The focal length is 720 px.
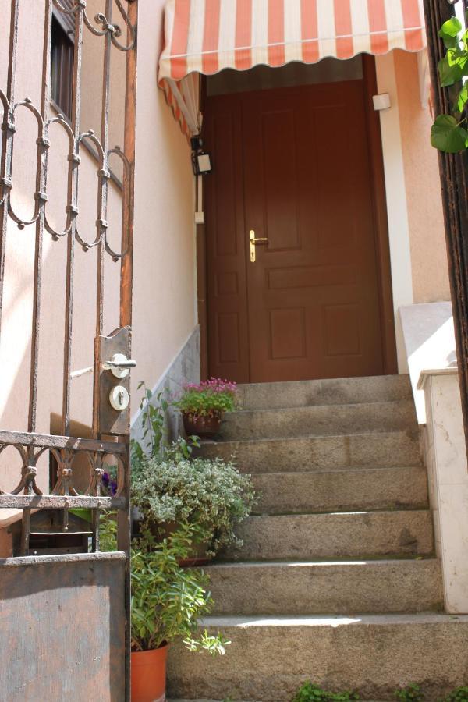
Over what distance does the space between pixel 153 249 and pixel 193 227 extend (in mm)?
1296

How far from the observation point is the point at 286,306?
549cm

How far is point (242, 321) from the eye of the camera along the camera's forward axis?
5.51 m

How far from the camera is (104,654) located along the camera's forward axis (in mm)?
1677

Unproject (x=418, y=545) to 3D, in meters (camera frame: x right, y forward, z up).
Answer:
(0.81, 3.15, -0.85)

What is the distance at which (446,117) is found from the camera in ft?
4.91

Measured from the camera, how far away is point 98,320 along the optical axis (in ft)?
6.13

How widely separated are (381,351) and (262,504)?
2.11m

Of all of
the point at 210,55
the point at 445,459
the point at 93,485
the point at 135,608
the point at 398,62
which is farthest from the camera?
the point at 398,62

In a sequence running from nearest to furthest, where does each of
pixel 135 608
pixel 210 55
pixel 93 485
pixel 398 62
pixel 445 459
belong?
pixel 93 485, pixel 135 608, pixel 445 459, pixel 210 55, pixel 398 62

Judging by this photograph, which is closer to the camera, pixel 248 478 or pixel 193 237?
pixel 248 478

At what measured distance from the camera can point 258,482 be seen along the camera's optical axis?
3.61 meters

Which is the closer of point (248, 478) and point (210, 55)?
point (248, 478)

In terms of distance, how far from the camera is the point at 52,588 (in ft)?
5.13

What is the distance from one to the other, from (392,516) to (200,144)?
3329 mm

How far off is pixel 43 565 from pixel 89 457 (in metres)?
0.29

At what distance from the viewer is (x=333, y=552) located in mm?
3199

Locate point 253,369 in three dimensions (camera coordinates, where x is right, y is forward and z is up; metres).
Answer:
(0.14, 5.45, -0.14)

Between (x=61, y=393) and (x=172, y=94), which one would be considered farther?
(x=172, y=94)

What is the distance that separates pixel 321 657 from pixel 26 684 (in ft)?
4.68

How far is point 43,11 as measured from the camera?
2.72m

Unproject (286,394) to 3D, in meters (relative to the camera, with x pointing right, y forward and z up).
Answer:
(0.33, 4.59, -0.28)

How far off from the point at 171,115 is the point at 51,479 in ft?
9.24
